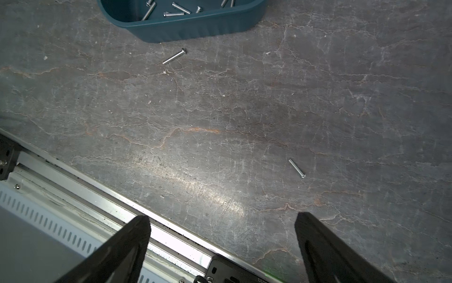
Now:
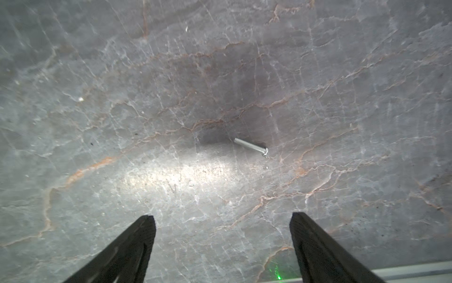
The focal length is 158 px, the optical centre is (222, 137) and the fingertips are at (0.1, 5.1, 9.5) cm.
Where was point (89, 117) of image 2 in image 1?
[221, 105]
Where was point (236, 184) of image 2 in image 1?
[276, 186]
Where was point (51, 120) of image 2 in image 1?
[203, 96]
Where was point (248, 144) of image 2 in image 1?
[295, 166]
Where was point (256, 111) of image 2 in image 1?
[307, 151]
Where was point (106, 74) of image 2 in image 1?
[242, 92]
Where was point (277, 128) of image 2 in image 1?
[315, 167]
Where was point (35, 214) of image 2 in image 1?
[159, 135]
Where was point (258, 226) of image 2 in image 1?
[275, 222]
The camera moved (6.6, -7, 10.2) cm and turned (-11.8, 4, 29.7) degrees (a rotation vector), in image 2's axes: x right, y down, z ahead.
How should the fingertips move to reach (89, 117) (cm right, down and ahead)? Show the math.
In image 1: (221, 105)
Lens distortion: small
With the camera's turn undone = (221, 105) rotated by (11.8, -4, -29.7) degrees = (184, 78)
Disparity in x = 184 - 89 = 95 px
Pixels from centre = 184 - 222 = -38 px
Depth = (focal length · move right - pixels from centre · move ahead) / disparity = (158 · 6.6 - (-38) · 10.2) / 95 = (1042.8 - (-387.6)) / 95 = 1430.4 / 95 = 15.1 cm
Right of the camera ≈ -12.8 cm
Down from the camera ≈ -1.7 cm
From the fingertips = (right, down, depth) - fingertips = (-12.8, -1.7, 15.1) - (0.1, 5.1, 9.5) = (-12.9, -6.8, 5.6) cm
Would closing now pinch that exact spot? no
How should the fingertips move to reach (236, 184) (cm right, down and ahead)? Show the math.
In image 1: (276, 186)
Lens distortion: small
With the camera's turn undone = (276, 186) rotated by (11.8, -4, -29.7) degrees = (272, 124)
Disparity in y = 124 - 184 = -60 px
Pixels from centre = 124 - 137 = -13 px
Depth = (focal length · move down - pixels from centre · move ahead) / disparity = (158 · (-7) - (-13) · 10.2) / (-60) = (-1106 - (-132.6)) / (-60) = -973.4 / (-60) = 16.2 cm
Right of the camera ≈ 1.4 cm
Down from the camera ≈ 4.5 cm
From the fingertips = (right, down, depth) - fingertips = (1.4, 4.5, 16.2) - (0.1, 5.1, 9.5) = (1.3, -0.6, 6.7) cm
Would closing now pinch that exact spot? no
